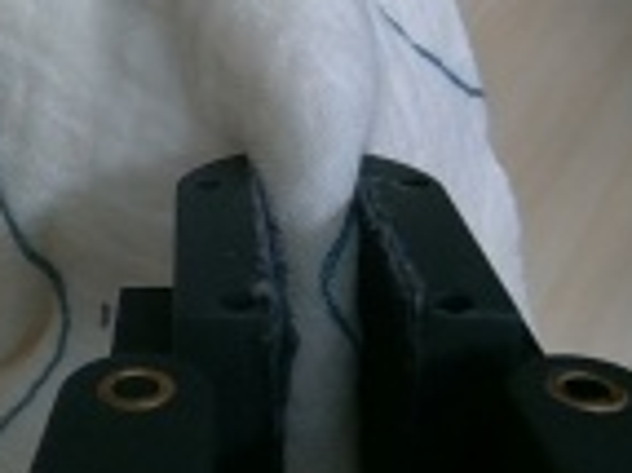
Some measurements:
1. Is the point at <590, 95> less than 10 centimeters away from where the picture was taken?
no
2. I need to know: is the point at <68, 355> nearer the camera than the point at <205, 196> is?
no
3. I'm wondering how far the point at <590, 95> is from the point at <205, 196>.
Roughly 19.9 centimeters.
